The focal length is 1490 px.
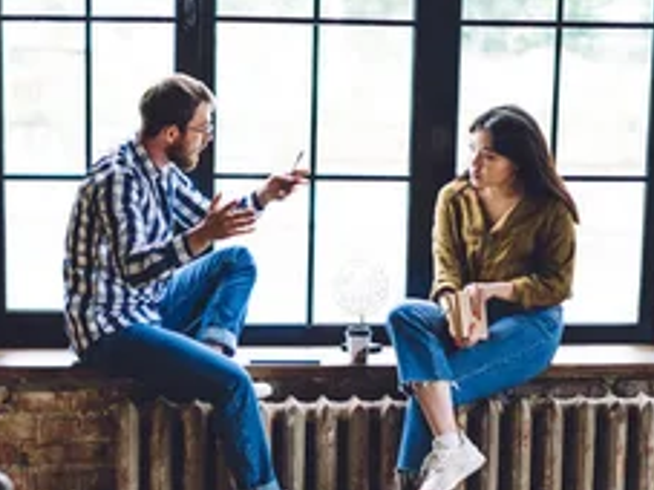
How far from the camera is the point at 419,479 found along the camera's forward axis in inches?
178

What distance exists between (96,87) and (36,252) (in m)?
0.56

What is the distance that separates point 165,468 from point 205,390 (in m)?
0.32

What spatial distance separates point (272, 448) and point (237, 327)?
38cm

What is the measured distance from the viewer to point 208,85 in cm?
466

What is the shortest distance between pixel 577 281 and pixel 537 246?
0.56 meters

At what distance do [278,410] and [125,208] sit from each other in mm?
785

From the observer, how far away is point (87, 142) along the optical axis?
4636 mm

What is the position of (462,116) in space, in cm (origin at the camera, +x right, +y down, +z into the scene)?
(43, -41, 481)

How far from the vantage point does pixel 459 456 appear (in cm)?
429

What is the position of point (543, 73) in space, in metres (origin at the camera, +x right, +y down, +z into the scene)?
(0.69, -0.55, 4.81)

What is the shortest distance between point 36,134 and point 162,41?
0.49m

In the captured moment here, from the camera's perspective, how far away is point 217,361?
13.9 feet

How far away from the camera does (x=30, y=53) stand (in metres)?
4.58

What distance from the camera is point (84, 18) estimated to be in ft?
15.0

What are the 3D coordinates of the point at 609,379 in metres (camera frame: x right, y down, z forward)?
(0.88, 0.42, 4.70)

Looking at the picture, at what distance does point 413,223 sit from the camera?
480cm

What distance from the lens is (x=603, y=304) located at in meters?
4.97
